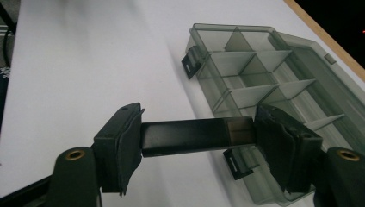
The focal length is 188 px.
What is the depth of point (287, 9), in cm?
42.6
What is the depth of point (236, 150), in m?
0.158
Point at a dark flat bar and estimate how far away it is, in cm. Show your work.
Location: (195, 137)
Endpoints: (141, 140), (253, 129)
Size in the image = sqrt((253 - 141)^2 + (140 - 129)^2) = 113 px
Physical size: about 5.1 cm
Depth = focal length * physical size / size in the image = 188 * 5.1 / 113 = 8.5 cm
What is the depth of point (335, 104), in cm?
20.3
